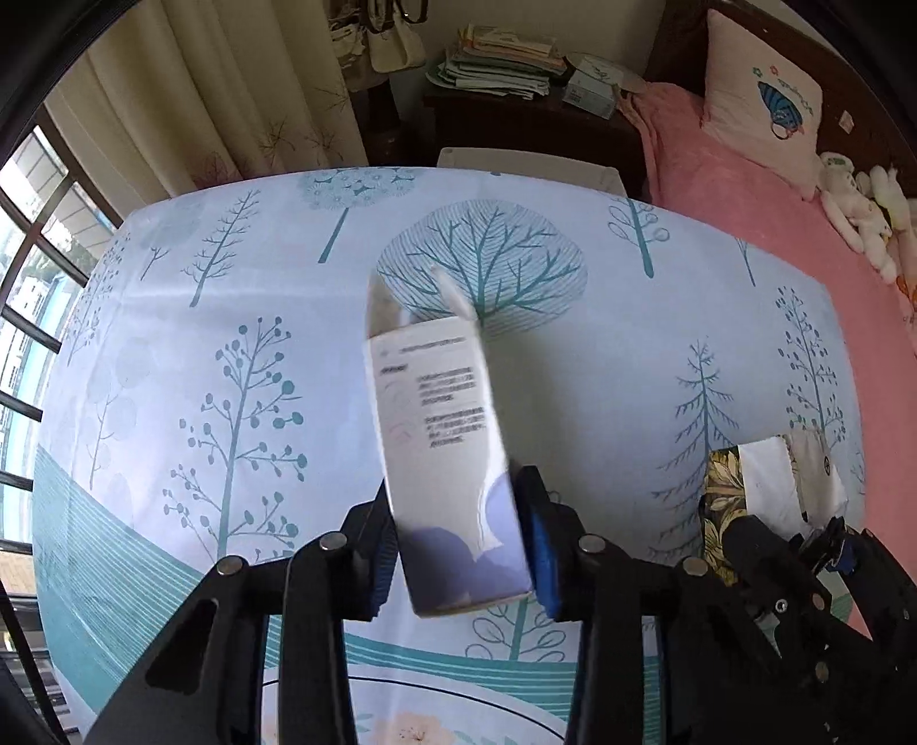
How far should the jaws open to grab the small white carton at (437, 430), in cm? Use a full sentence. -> For the small white carton at (437, 430), the width is 3.5 centimeters.
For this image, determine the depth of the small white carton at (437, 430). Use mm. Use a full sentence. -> The estimated depth of the small white carton at (437, 430) from the camera is 102 millimeters.
